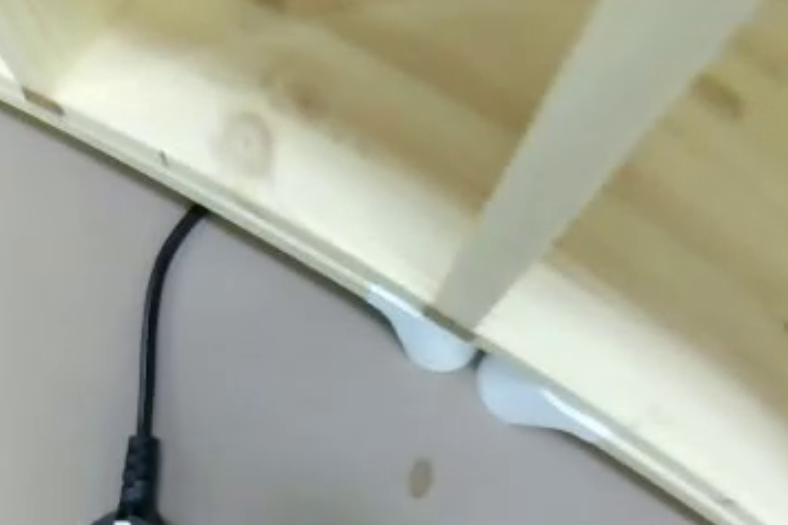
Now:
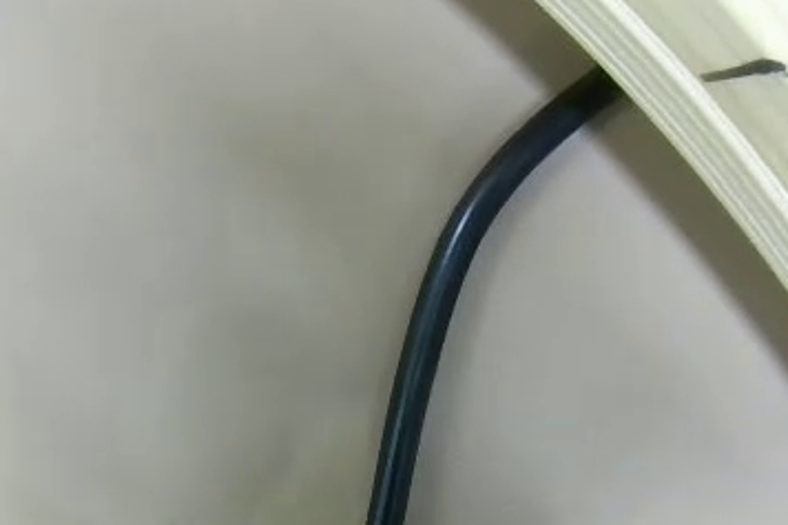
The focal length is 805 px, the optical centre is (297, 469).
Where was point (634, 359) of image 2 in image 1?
[239, 296]
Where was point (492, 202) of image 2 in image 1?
[165, 251]
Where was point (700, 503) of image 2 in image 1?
[293, 351]
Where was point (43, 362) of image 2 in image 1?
[10, 347]
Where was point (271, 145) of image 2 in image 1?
[85, 251]
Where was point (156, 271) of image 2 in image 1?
[50, 304]
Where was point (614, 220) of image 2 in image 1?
[217, 246]
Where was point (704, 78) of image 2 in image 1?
[163, 167]
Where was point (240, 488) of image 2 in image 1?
[89, 382]
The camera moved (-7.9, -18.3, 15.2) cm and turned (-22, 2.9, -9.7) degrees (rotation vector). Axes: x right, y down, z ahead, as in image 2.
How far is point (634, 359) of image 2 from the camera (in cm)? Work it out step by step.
Match in image 1: (239, 296)
Lens distortion: too large to triangulate
Depth ≈ 13.8 cm
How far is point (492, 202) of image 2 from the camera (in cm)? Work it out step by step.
Match in image 1: (165, 251)
Lens distortion: too large to triangulate
Depth ≈ 12.6 cm
